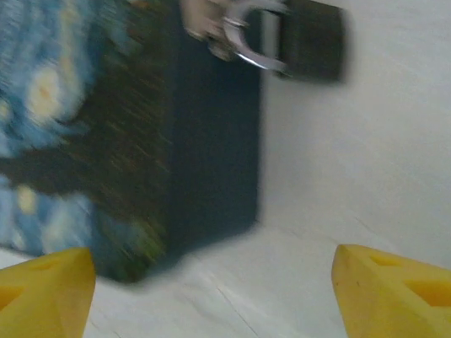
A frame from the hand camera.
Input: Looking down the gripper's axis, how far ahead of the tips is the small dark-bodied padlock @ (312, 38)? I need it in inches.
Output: 2.4 in
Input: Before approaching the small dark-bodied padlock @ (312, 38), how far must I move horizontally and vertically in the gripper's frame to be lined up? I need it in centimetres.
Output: right by 3.8 cm, up by 5.1 cm
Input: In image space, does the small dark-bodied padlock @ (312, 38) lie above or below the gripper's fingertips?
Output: above
